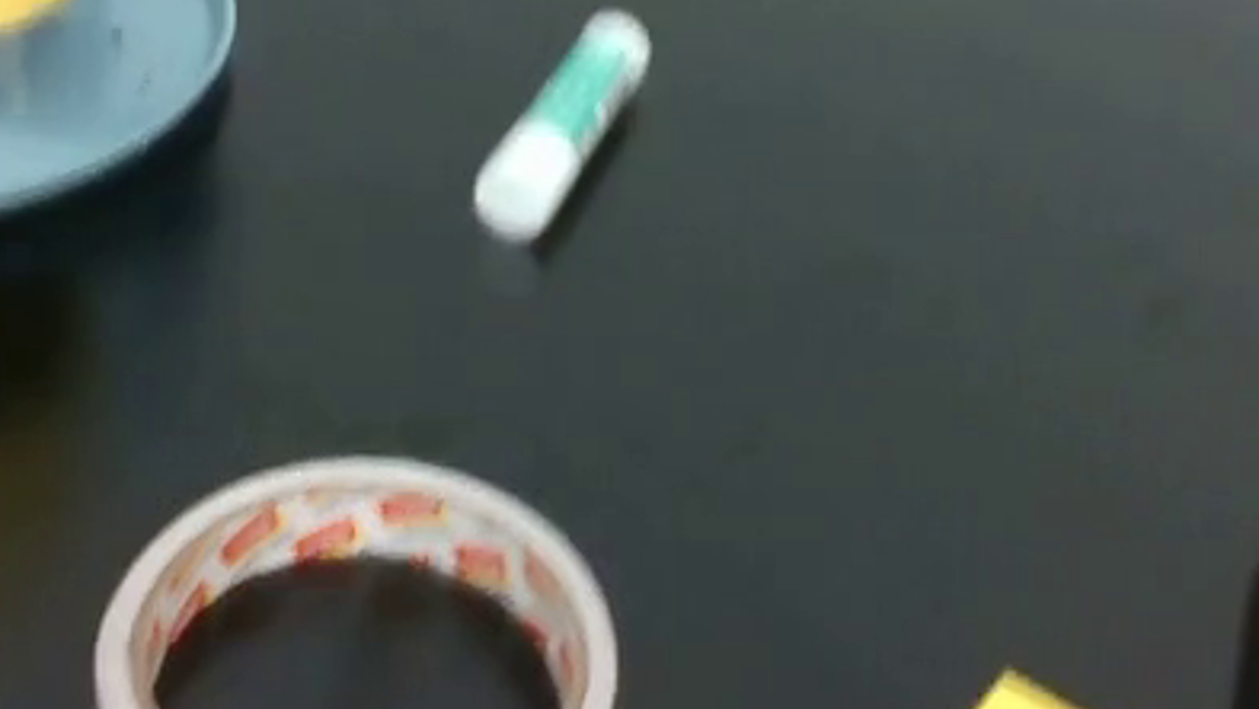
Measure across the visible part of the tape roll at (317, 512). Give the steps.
Actual size ≈ 9.0 cm
Edge pixels: (97, 678), (615, 678)
Size in the image = 615 - 97 = 518 px
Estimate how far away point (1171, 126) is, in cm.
56.0
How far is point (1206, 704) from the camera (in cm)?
38.6
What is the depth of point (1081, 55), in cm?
58.5
